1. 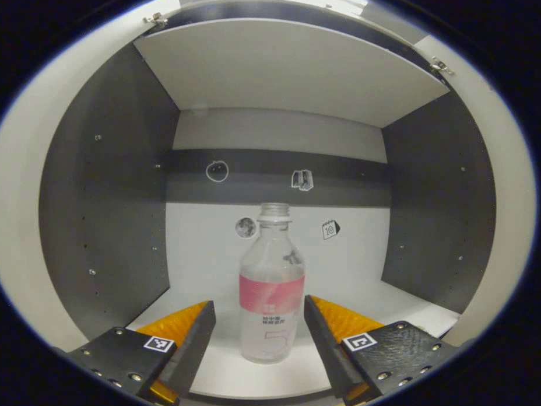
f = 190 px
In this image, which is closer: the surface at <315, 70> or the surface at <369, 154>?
The surface at <315, 70>
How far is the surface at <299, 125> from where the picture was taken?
Around 0.324m
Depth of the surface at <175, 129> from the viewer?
Around 0.289m
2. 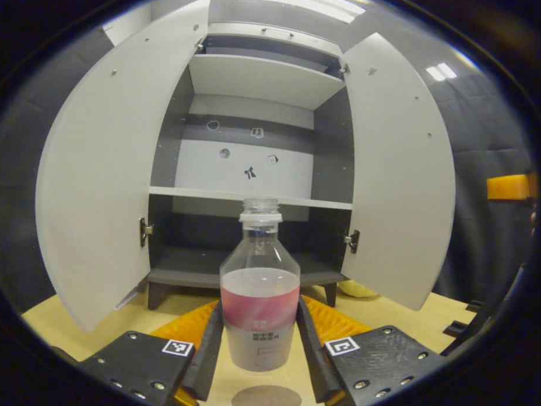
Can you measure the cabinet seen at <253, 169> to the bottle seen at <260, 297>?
Around 0.536m
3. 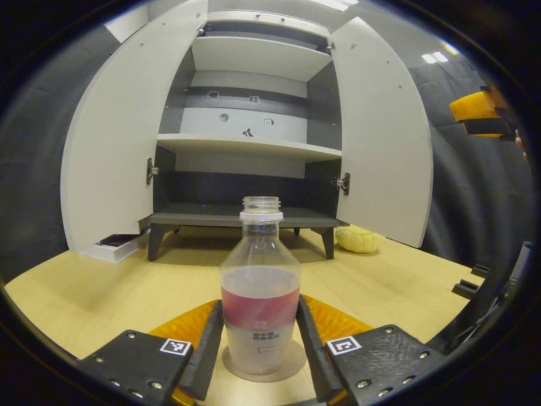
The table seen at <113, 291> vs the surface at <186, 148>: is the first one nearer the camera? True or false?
True
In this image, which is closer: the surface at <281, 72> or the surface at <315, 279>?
The surface at <315, 279>
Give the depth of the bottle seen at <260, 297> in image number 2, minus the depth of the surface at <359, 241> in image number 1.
-0.240m
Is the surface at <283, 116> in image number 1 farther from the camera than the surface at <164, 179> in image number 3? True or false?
False
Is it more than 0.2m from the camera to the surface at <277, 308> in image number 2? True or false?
False
